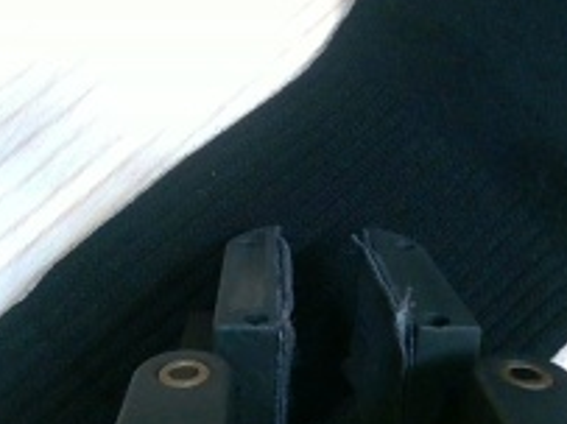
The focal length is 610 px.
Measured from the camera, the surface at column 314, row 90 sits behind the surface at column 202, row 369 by five centimetres.
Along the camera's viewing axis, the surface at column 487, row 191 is eleven centimetres out.
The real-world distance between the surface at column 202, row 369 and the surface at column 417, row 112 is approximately seven centimetres.
